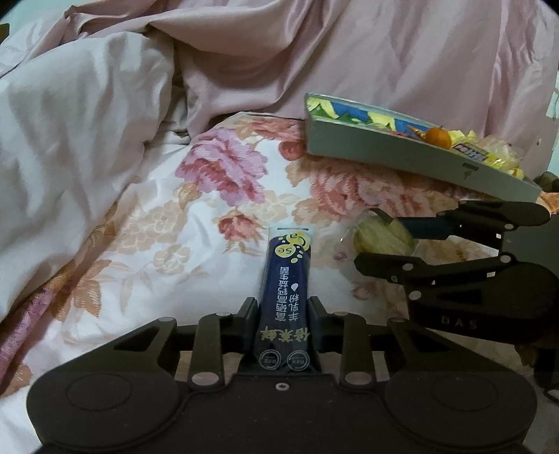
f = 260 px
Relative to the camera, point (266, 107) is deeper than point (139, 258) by 8.6 inches.
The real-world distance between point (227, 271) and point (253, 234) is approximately 2.0 inches.
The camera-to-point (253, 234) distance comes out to 9.3 inches.
